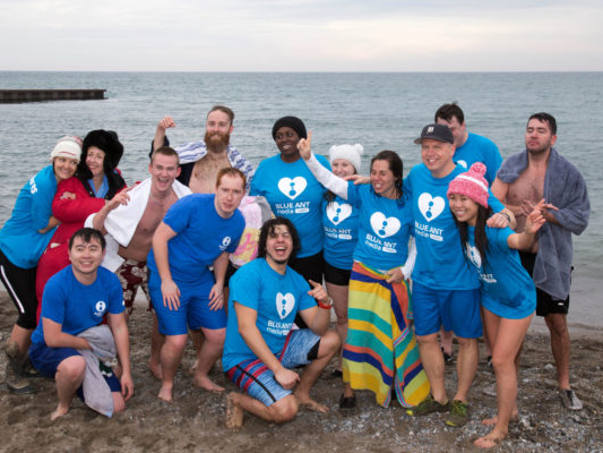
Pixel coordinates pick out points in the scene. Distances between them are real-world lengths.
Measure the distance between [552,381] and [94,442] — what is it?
406 cm

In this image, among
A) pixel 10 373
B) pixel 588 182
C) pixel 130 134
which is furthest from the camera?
pixel 130 134

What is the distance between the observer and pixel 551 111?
4780cm

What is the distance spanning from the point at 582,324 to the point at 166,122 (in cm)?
616

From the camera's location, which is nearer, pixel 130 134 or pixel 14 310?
pixel 14 310

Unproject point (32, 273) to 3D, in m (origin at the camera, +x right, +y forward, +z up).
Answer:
(-2.33, 4.90, -0.41)

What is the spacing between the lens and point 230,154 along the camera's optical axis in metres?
5.69

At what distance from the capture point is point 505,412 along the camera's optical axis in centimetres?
416

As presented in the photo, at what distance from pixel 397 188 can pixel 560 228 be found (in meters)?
1.35

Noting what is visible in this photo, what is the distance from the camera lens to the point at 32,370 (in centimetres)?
524

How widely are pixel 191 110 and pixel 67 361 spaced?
51.6 meters

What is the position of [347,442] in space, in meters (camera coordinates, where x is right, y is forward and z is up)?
(0.34, 4.18, -1.60)

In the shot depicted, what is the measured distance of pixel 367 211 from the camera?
4.56 m

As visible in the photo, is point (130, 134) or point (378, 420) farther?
point (130, 134)

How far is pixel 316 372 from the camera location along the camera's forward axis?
4683 mm

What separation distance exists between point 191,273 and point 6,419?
5.91 feet

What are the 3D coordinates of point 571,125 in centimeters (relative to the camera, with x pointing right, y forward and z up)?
(1795, 3738, 672)

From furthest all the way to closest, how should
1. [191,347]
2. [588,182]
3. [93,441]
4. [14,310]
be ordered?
[588,182], [14,310], [191,347], [93,441]

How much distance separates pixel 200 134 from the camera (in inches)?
1336

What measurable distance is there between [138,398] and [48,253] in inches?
57.3

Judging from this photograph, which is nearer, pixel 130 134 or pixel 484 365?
pixel 484 365

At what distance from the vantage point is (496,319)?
4.27 meters

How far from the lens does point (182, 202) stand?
4657mm
